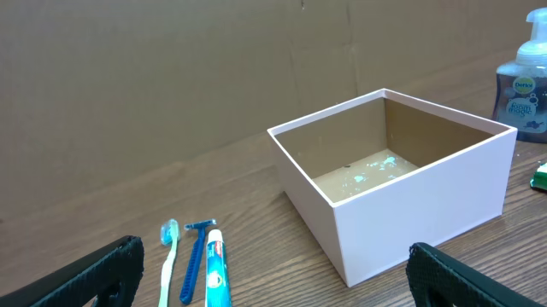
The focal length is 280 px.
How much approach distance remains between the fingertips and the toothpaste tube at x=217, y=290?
11.5 centimeters.
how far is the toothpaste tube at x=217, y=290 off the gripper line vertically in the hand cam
Down by 16.9 centimeters.
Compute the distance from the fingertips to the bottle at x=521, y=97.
44.2 centimeters.
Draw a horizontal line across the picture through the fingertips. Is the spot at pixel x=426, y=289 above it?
No.
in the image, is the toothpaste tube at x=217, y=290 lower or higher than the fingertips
Lower.
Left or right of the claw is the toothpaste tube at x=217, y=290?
Left.
